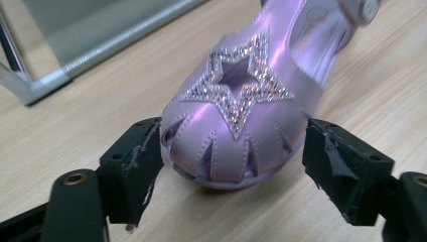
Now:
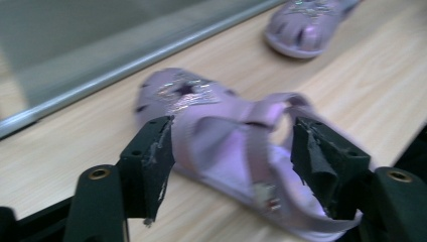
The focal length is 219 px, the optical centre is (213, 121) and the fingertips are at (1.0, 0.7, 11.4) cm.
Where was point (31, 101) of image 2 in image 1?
[64, 62]
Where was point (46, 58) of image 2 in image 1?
[76, 20]
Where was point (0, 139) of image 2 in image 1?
[38, 100]
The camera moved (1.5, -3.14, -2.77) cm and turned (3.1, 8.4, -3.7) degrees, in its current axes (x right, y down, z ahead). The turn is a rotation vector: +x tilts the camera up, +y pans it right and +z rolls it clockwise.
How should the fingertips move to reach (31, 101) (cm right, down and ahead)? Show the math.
In image 1: (64, 62)
Lens distortion: small
With the camera's turn undone = (64, 62) rotated by (-3.1, -8.4, 3.7) degrees = (19, 57)
Disparity in y = 57 - 101 = -44 px
Pixels from centre = 57 - 121 = -64 px
Depth = (focal length · move down - pixels from centre · move ahead) / disparity = (219 · (-3.14) - (-64) · (-2.77)) / (-44) = (-687.66 - 177.28) / (-44) = -864.94 / (-44) = 19.7 cm
Right of the camera = (x - centre x) · depth / focal length = (31 - 213) · 19.7 / 219 = -16.4 cm
Down from the camera = (y - centre y) · depth / focal length = (101 - 121) · 19.7 / 219 = -1.8 cm
From the fingertips = (right, down, depth) - fingertips = (-16.4, -1.8, 19.7) - (1.0, 0.7, 11.4) = (-17.4, -2.5, 8.3) cm
Between the fingers? no
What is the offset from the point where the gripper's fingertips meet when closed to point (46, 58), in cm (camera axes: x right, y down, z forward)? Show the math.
In image 1: (76, 20)
Lens distortion: small
With the camera's turn undone = (76, 20) rotated by (-3.1, -8.4, 3.7) degrees = (38, 14)
Disparity in y = 14 - 58 = -44 px
Pixels from centre = 14 - 121 = -107 px
Depth = (focal length · move down - pixels from centre · move ahead) / disparity = (219 · (-3.14) - (-107) · (-2.77)) / (-44) = (-687.66 - 296.39) / (-44) = -984.05 / (-44) = 22.4 cm
Right of the camera = (x - centre x) · depth / focal length = (46 - 213) · 22.4 / 219 = -17.1 cm
Down from the camera = (y - centre y) · depth / focal length = (58 - 121) · 22.4 / 219 = -6.4 cm
From the fingertips = (right, down, depth) - fingertips = (-17.1, -6.4, 22.4) - (1.0, 0.7, 11.4) = (-18.1, -7.1, 11.0) cm
Between the fingers? no
